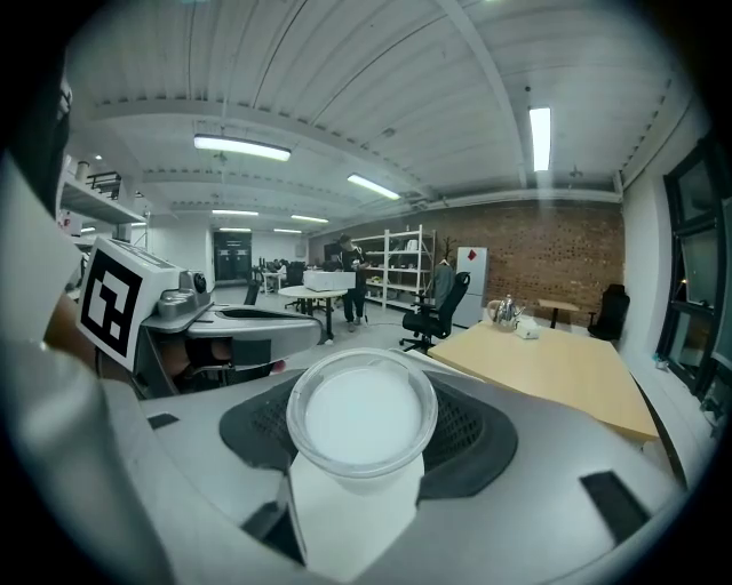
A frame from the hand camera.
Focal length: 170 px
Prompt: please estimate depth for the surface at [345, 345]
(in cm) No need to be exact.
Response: Approx. 237 cm.

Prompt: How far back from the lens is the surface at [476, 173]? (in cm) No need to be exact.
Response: Approx. 238 cm.

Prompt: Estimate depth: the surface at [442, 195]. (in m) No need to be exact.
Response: Approx. 3.54 m.

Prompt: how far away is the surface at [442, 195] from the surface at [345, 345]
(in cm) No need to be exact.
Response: Approx. 378 cm.

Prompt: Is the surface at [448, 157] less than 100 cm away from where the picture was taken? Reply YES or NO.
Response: NO.

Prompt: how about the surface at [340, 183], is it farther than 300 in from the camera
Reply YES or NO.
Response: NO.

